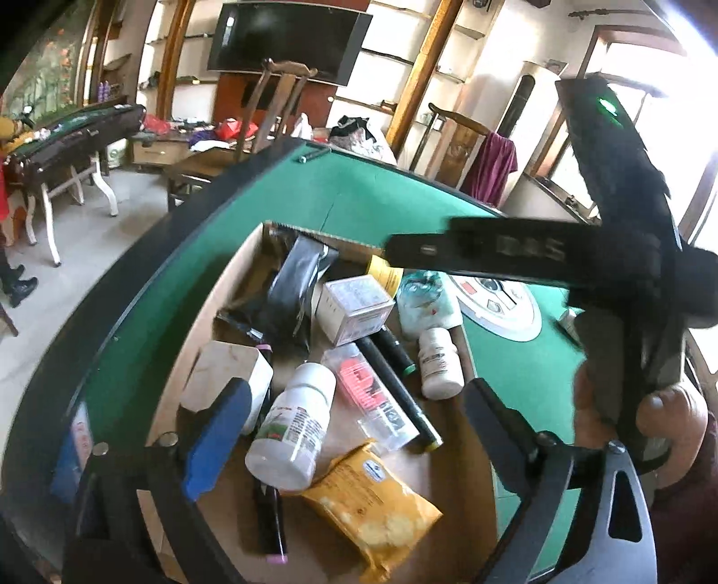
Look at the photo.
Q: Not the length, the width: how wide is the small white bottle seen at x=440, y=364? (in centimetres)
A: About 3.2 centimetres
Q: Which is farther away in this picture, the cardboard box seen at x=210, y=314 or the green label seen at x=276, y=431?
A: The cardboard box
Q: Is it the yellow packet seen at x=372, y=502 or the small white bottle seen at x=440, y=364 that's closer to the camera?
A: The yellow packet
